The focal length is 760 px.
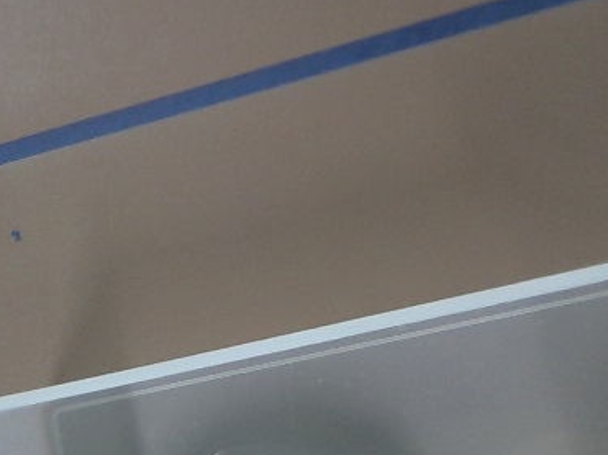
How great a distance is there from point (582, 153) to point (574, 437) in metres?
0.11

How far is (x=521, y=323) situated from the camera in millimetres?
318

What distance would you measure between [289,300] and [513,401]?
98 mm

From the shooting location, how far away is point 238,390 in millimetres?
333

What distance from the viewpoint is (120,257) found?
0.34 m

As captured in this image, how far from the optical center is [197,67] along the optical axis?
1.126ft

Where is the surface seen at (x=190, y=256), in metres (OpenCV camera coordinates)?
(-0.051, 0.013, 0.340)

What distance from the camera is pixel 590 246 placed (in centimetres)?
31.7

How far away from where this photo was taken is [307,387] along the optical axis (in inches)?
12.94

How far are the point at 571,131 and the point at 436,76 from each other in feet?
0.19

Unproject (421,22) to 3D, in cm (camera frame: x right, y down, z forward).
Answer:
(5.0, -8.8, 33.0)

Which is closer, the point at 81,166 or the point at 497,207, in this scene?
the point at 497,207

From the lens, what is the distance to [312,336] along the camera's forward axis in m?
0.23

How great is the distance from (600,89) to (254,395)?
0.19 meters

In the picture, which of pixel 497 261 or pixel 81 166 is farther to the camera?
pixel 81 166

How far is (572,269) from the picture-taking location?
31.6 cm

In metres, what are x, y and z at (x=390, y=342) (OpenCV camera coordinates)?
(0.036, 0.048, 0.325)

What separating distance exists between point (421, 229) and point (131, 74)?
0.15 metres

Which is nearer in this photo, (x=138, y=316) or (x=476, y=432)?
(x=476, y=432)

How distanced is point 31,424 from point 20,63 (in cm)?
17.2

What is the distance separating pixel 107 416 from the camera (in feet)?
1.11
